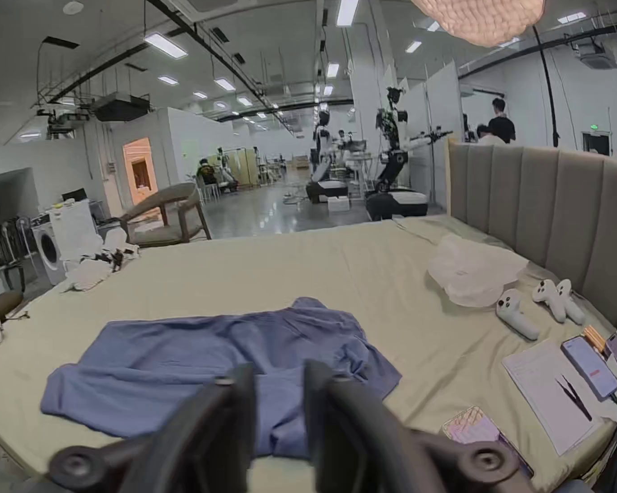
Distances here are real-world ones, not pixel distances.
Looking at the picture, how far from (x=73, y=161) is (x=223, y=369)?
8.546 m

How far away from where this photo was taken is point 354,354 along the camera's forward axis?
0.401m

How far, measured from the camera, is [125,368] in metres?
0.374

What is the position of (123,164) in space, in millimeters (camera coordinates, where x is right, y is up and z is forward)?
(-5571, 2590, 6132)

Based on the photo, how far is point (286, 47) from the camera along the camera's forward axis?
6.341 metres

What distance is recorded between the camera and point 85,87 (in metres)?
4.362

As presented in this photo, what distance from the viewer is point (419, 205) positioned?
2.605 m

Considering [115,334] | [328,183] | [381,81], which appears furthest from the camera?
[381,81]

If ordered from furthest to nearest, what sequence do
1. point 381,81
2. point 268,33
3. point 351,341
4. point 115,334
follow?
point 268,33 > point 381,81 > point 115,334 > point 351,341

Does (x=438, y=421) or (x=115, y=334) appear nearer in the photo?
(x=438, y=421)

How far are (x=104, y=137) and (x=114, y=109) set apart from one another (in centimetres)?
134.5

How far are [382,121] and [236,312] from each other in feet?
8.824

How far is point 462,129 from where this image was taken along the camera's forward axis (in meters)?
2.203

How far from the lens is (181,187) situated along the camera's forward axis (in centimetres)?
184.8

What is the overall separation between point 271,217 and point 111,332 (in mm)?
3526

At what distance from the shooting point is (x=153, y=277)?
823 mm

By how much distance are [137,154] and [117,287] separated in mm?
7607

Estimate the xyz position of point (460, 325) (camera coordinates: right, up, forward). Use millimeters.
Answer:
(312, -155, 448)

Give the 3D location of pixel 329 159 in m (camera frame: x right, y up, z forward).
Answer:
(0.361, 1.452, 4.102)

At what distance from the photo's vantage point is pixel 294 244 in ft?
3.297

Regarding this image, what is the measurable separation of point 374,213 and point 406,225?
66.87 inches

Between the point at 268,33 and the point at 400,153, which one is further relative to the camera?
the point at 268,33

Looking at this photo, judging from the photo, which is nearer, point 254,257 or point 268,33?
point 254,257
